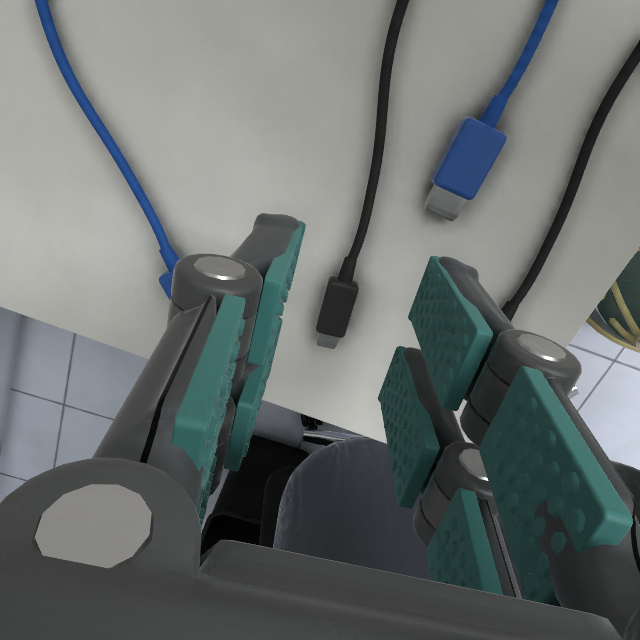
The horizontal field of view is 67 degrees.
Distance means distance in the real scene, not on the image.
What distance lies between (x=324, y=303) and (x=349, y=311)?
0.010 metres

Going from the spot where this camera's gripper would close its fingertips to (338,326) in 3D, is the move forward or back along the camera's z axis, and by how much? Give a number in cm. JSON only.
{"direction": "forward", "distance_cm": 6.4}

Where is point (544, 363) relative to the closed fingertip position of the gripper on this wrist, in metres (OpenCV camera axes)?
(0.033, 0.001, -0.043)

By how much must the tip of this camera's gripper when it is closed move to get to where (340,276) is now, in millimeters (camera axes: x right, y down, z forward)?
(1, -24, 57)

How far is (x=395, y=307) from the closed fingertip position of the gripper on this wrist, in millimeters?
73

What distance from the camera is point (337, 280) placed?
187 millimetres

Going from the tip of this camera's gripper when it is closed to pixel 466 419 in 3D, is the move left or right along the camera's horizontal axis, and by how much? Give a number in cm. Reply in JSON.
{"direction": "right", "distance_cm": 2.3}

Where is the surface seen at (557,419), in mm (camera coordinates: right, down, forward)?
(35, 15, 71)

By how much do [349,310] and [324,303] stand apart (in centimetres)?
1.0

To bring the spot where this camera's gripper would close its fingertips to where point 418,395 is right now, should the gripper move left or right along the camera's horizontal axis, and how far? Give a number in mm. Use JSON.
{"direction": "right", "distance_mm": 19}

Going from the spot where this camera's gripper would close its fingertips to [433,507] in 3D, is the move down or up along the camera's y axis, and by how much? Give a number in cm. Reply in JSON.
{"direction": "down", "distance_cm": 3.4}

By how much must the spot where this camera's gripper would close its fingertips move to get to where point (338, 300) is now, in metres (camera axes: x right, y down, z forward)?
(0.000, -0.014, 0.060)

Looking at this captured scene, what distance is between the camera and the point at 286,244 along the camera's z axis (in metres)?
0.110

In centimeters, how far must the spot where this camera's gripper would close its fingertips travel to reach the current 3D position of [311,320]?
7.3

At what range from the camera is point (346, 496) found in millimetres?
464

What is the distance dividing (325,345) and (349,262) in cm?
3.8

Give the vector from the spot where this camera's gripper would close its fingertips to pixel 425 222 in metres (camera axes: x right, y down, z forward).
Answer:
(0.033, -0.043, 0.052)

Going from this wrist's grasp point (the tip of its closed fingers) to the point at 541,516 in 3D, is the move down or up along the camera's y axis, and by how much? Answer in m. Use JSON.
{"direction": "down", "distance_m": 0.020}

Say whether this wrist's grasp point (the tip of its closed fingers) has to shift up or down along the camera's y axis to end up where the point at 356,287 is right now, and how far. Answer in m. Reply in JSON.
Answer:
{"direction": "up", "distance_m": 0.019}

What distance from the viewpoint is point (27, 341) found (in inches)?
42.49
